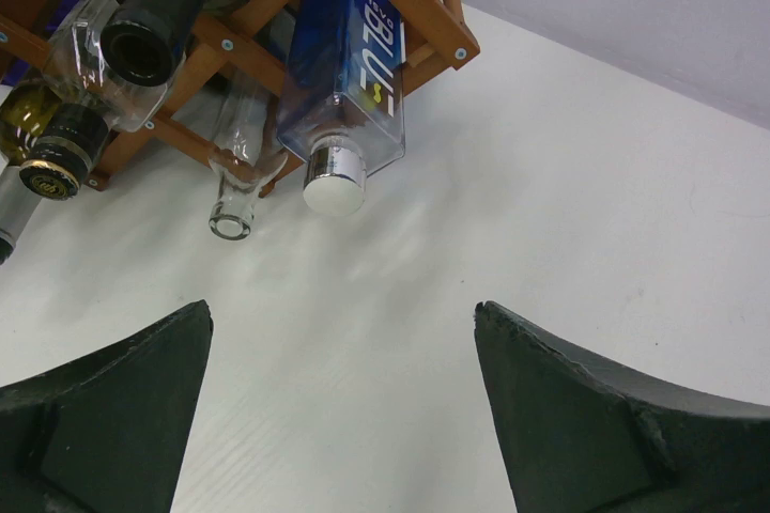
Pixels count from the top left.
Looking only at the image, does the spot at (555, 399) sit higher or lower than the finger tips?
lower

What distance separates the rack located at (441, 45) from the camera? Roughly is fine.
0.30 metres

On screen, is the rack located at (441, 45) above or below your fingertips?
above

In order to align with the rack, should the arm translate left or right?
right

